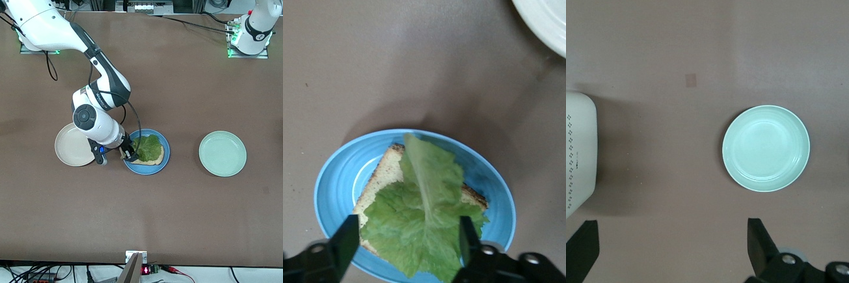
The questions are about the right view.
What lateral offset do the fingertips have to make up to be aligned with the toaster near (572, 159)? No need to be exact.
Roughly 20cm left for the toaster near (572, 159).
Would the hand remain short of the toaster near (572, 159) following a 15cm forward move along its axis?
Yes
